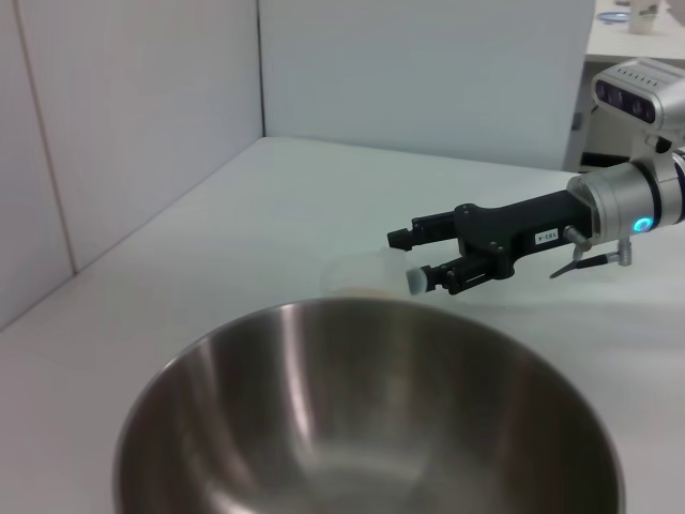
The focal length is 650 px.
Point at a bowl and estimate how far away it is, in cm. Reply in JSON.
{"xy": [332, 406], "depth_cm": 39.9}
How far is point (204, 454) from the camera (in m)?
0.346
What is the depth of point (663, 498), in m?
0.377
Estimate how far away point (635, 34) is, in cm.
167.7
